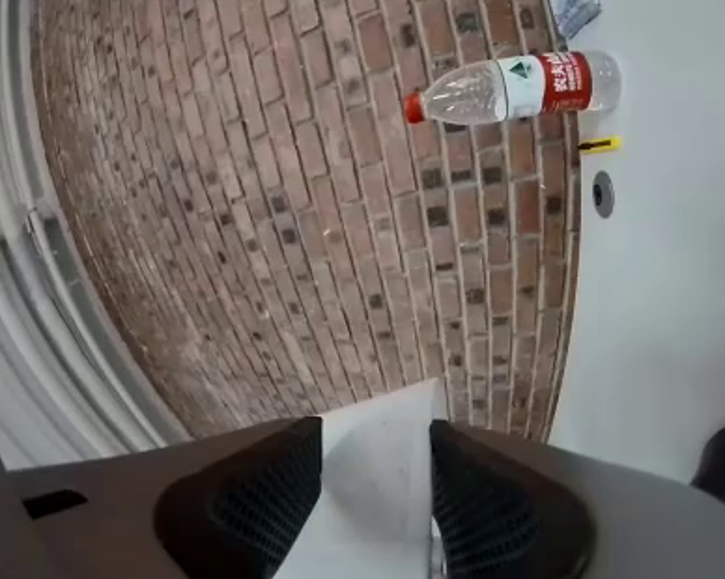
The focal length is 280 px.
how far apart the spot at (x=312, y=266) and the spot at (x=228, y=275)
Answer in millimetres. 282 mm
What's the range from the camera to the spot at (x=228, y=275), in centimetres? 77.9 cm
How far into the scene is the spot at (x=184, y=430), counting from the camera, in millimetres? 1463 mm
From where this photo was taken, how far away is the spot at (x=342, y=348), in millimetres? 787 mm
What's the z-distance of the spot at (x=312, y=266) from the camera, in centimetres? 68.7 cm
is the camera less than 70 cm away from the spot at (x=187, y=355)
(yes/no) no
